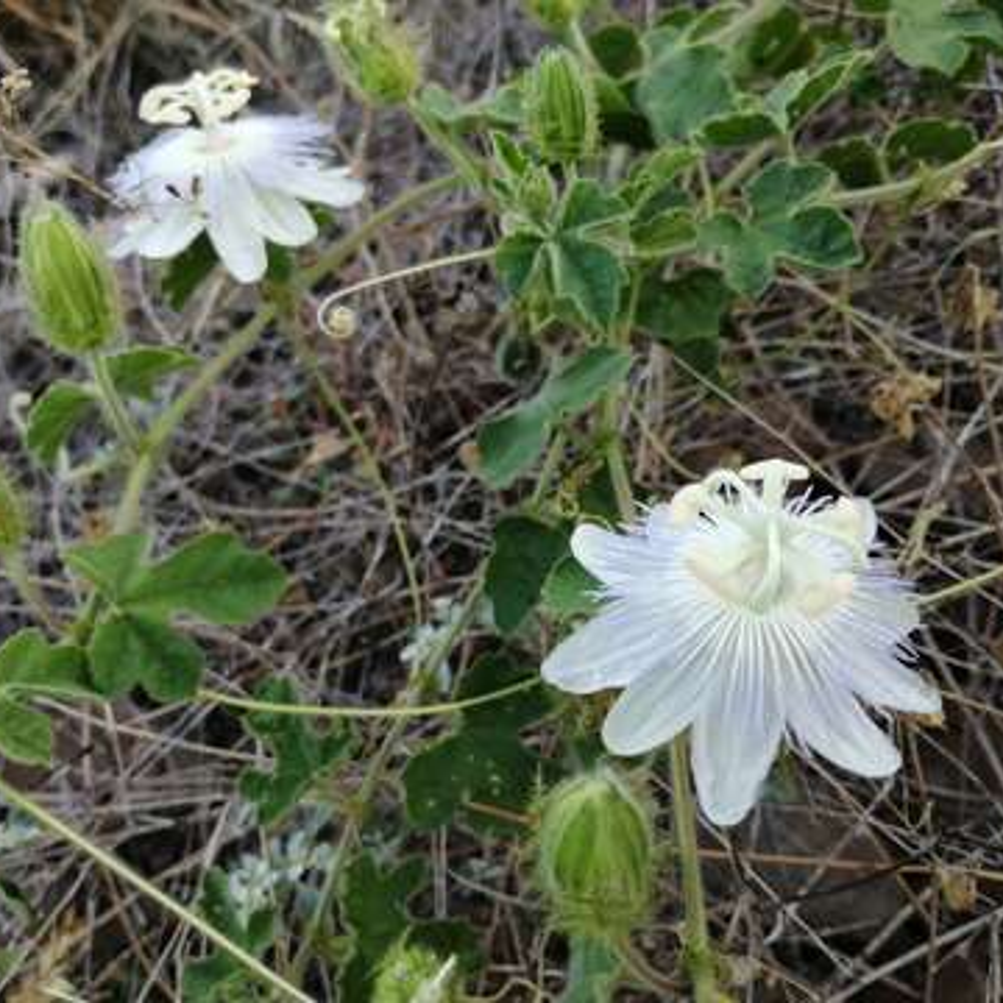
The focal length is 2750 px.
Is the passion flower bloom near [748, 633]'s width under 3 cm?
nope
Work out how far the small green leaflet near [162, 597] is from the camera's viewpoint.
That's 39.6 cm.
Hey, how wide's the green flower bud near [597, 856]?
roughly 1.5 cm
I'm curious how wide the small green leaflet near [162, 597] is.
Probably around 2.9 cm.
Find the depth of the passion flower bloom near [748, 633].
About 36.1 cm from the camera.
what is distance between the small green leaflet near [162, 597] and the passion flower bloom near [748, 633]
Just about 8.9 cm.
